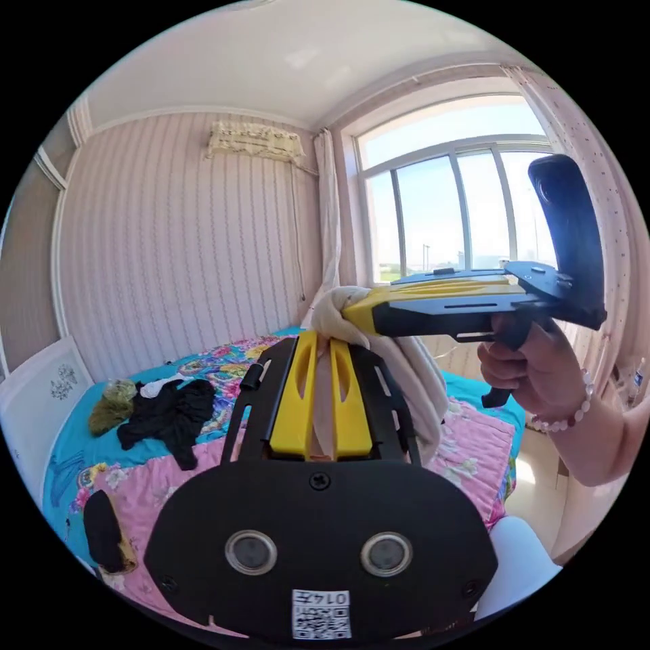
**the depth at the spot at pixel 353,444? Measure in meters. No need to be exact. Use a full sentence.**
The spot at pixel 353,444 appears at a camera distance of 0.06 m.

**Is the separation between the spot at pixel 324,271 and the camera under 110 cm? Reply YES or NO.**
NO

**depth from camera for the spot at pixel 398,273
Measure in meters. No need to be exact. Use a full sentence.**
Seen from the camera, the spot at pixel 398,273 lies at a depth of 1.95 m.

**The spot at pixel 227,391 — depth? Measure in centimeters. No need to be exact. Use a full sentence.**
In this image, the depth of the spot at pixel 227,391 is roughly 104 cm.

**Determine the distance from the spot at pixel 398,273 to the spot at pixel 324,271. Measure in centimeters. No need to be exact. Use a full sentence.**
Taking depth into account, the spot at pixel 398,273 and the spot at pixel 324,271 are 84 cm apart.

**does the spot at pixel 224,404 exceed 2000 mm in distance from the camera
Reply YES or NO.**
NO

